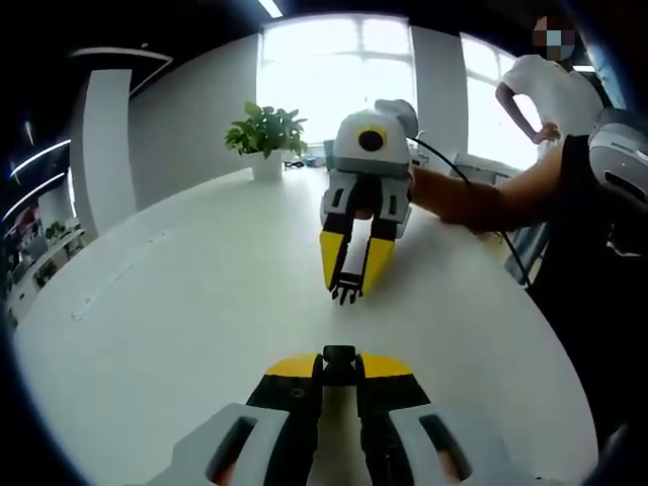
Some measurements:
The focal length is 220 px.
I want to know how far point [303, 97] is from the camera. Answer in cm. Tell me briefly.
The camera is separated from point [303, 97] by 185.3 centimetres.
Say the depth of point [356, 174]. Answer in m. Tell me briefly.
The estimated depth of point [356, 174] from the camera is 0.217 metres.
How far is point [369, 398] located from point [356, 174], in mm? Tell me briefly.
The real-world distance between point [369, 398] and point [356, 174] is approximately 206 millimetres.
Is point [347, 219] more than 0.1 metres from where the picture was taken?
yes
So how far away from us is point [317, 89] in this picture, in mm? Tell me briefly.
Point [317, 89] sits 1800 millimetres from the camera.
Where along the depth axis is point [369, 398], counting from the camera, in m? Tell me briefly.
Point [369, 398] appears at a camera distance of 0.064 metres.
